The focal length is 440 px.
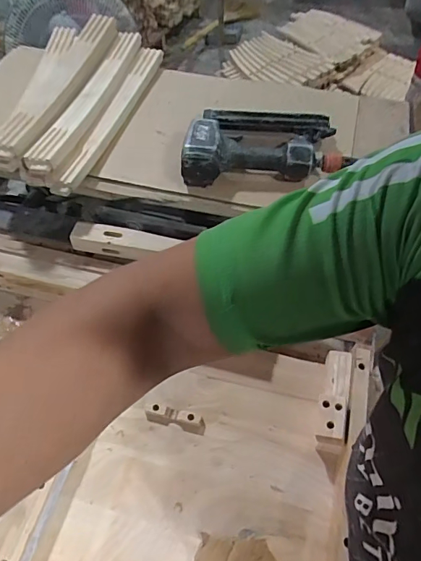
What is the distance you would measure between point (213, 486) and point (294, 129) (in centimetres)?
54.8

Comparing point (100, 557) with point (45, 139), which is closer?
point (100, 557)

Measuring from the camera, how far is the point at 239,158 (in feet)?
2.165

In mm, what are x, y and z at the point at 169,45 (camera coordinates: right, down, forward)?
(-227, -1305, 2423)

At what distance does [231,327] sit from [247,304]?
0.65 inches

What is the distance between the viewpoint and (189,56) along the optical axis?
255.7cm

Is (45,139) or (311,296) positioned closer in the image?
(311,296)

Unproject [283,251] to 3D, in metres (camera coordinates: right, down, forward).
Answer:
(0.042, -0.017, 0.255)

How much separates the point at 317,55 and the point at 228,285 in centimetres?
236.7

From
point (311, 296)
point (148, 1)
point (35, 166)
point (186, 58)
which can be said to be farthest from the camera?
point (186, 58)

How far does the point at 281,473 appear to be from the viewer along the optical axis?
586mm

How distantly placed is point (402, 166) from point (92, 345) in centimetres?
19.9

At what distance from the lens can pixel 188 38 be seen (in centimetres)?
252.7

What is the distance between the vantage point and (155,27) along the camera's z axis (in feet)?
7.864

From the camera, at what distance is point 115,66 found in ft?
2.571

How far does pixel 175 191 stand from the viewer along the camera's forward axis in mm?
680

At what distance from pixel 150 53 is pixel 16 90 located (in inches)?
10.79

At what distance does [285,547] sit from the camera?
54.0cm

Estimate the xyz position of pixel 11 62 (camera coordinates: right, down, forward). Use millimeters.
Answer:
(-385, -421, 844)

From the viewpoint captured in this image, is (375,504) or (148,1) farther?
(148,1)

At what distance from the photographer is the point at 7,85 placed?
2.764 feet

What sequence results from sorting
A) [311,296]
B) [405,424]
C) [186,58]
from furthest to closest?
1. [186,58]
2. [405,424]
3. [311,296]

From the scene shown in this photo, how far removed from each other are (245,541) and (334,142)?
60.4cm
